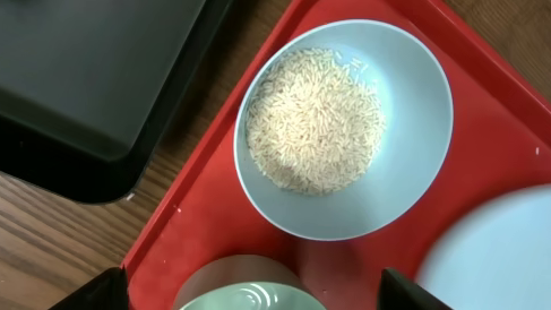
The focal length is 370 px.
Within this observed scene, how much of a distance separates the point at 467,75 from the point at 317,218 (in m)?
0.138

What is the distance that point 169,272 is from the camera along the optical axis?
253 mm

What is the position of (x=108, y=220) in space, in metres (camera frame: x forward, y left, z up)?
(0.232, 0.109, -0.042)

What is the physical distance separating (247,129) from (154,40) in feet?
0.236

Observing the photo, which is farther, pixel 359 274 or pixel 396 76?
pixel 359 274

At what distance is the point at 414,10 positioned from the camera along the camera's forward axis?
219mm

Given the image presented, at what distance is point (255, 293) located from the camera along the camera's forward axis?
0.894 ft

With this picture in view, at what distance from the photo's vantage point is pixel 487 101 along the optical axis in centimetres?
25.8

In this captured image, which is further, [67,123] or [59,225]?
[59,225]

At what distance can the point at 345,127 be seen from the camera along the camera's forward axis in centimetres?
22.8

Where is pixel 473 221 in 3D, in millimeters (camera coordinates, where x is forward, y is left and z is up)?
(281, -147, -50)

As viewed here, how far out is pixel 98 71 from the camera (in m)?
0.200

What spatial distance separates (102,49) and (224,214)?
126 mm

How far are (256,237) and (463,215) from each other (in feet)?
0.528

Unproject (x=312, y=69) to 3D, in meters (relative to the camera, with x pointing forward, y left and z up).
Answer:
(0.217, -0.021, 0.050)

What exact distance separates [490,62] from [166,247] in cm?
24.0

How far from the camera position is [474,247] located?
28.1cm

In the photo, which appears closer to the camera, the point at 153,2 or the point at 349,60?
the point at 153,2

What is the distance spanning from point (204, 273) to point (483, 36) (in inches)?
9.44

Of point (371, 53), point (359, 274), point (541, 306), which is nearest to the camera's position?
point (371, 53)

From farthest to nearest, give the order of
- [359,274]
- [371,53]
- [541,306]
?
[541,306] → [359,274] → [371,53]

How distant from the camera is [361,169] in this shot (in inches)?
9.63

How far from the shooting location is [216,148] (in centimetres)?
23.0
